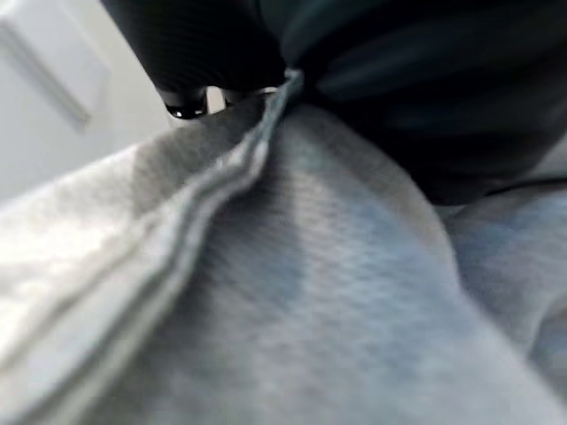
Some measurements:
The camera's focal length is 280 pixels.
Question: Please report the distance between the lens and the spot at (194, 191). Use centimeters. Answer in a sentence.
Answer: The photo places the spot at (194, 191) at a depth of 6.2 cm.

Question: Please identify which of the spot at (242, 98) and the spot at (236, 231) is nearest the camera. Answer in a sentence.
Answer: Between the spot at (236, 231) and the spot at (242, 98), the nearer to the camera turns out to be the spot at (236, 231).

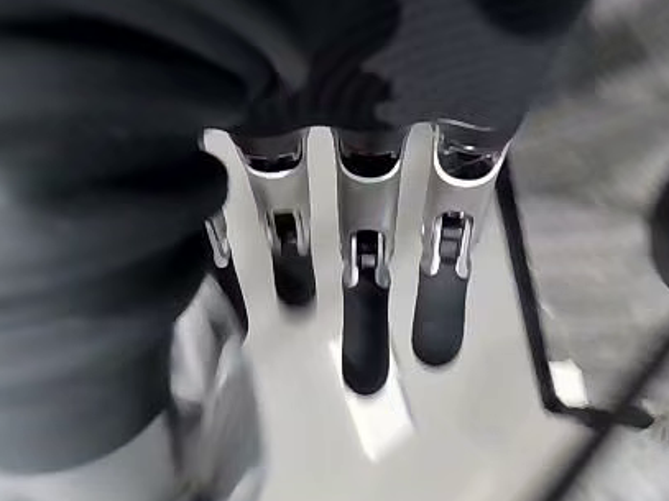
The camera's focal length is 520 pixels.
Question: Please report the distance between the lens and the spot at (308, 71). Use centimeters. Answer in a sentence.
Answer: The photo places the spot at (308, 71) at a depth of 7.8 cm.

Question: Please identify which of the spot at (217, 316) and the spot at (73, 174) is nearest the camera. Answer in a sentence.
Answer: Between the spot at (73, 174) and the spot at (217, 316), the nearer to the camera turns out to be the spot at (73, 174).

